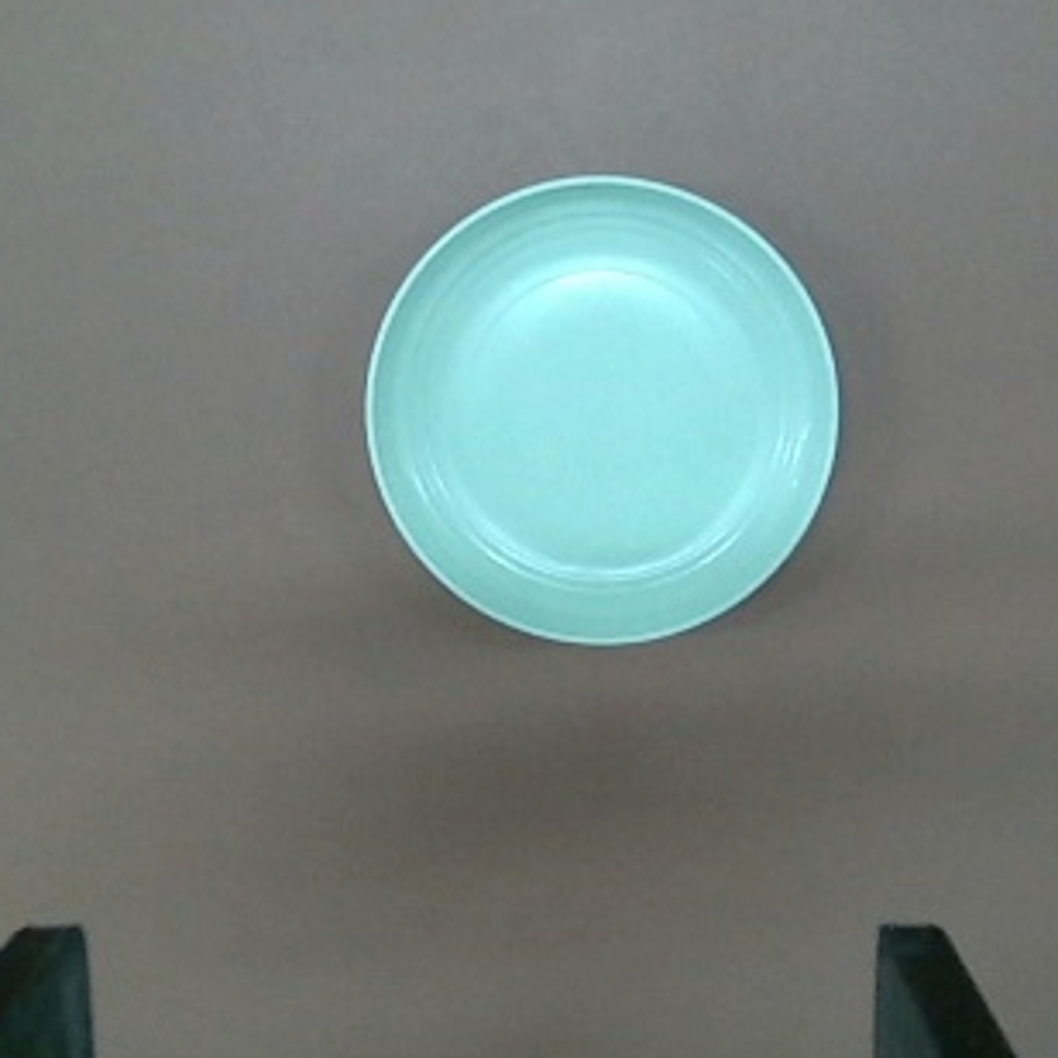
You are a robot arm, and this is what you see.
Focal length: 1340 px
> For my lab report, what is the width of the green plate seen at [602, 365]?
19.6 centimeters
> What is the distance between the camera and the green plate seen at [602, 365]?
57.7 centimeters
